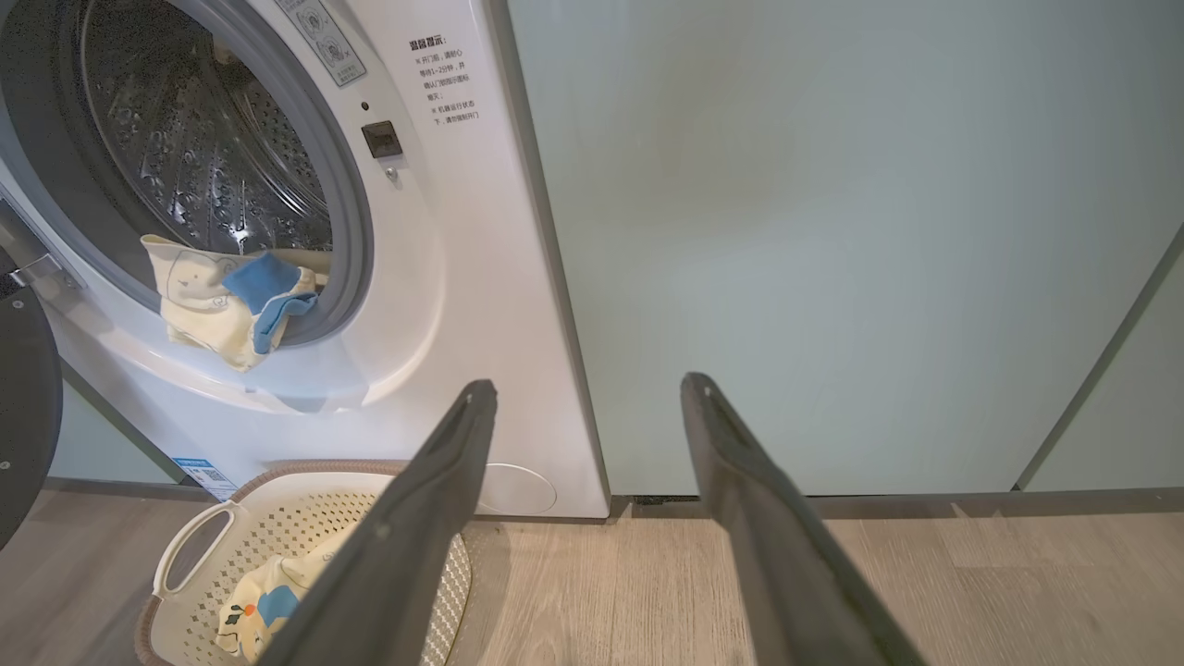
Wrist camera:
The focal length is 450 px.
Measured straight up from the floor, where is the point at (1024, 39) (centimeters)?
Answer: 51
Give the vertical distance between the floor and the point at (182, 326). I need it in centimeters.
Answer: 37
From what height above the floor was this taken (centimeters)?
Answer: 55
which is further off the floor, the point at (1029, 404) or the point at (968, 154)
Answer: point at (968, 154)
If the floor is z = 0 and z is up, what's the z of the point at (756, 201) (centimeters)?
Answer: 43
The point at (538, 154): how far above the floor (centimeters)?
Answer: 48
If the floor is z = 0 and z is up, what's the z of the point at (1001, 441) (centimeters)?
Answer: 17
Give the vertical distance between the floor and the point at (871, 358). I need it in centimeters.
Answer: 29
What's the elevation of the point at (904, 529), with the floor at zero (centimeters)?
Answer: 0
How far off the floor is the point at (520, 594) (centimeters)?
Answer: 0
